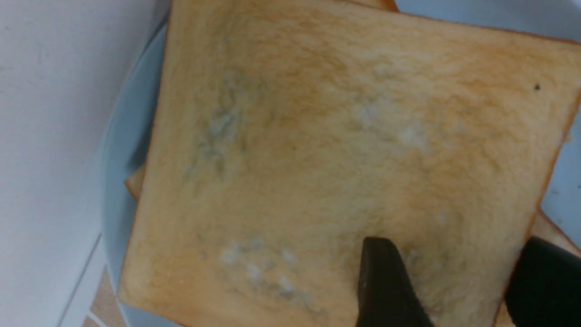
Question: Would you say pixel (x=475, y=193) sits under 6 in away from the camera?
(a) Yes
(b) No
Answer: a

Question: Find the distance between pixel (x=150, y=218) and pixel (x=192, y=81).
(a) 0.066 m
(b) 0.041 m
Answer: b

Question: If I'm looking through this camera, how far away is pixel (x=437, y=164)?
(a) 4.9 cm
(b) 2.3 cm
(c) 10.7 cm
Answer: c

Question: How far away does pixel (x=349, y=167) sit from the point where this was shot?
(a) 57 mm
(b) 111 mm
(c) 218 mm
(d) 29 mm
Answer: b

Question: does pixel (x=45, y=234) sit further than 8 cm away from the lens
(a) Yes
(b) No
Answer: a

